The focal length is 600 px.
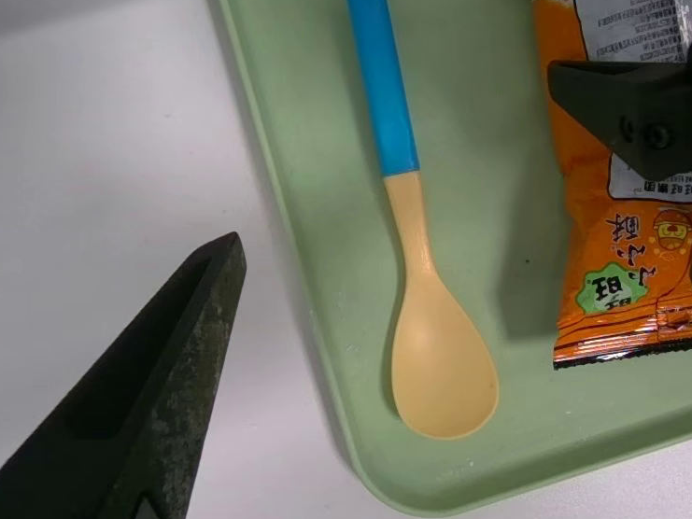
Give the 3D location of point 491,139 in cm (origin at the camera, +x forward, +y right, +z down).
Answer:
(23.9, 5.9, -4.8)

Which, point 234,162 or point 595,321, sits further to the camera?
point 234,162

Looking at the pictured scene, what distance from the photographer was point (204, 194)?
0.245m

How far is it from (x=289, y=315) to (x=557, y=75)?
13.4 cm

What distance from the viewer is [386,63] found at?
0.222 meters

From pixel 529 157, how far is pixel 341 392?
0.121 m

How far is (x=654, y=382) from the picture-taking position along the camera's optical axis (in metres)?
0.238

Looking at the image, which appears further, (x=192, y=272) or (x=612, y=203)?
(x=612, y=203)

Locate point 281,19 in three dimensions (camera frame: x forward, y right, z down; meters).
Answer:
(0.241, -0.024, -0.094)

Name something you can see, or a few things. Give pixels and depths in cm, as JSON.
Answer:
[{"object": "spoon", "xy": [413, 232], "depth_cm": 23.1}]

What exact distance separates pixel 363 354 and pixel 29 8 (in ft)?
0.606

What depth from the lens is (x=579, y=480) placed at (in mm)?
242

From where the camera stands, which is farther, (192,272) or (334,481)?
(334,481)

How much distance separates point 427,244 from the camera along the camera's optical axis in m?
0.233

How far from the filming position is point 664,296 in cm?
19.2

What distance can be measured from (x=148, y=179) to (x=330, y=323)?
90mm

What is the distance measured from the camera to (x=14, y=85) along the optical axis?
0.248m

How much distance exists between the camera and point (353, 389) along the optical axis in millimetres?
241
